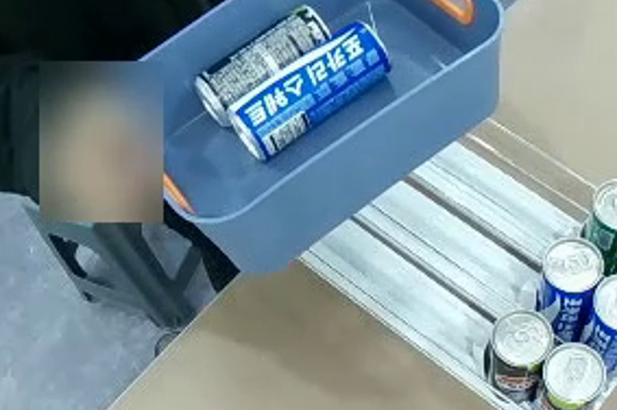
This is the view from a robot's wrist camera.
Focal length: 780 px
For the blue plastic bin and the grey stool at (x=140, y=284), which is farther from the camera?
The grey stool.
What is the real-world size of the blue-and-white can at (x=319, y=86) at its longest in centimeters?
13.5cm.
